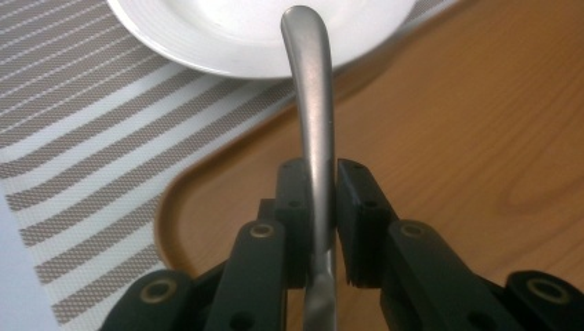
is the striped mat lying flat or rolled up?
the striped mat is lying flat.
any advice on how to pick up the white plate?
grip it gently by the rim and keep it level, since it could chip or break if dropped.
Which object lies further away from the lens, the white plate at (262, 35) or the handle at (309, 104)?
the white plate
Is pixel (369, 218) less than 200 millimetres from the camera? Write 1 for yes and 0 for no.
1
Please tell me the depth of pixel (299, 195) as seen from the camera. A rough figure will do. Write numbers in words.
eighty-one millimetres
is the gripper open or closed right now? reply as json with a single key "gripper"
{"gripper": "closed"}
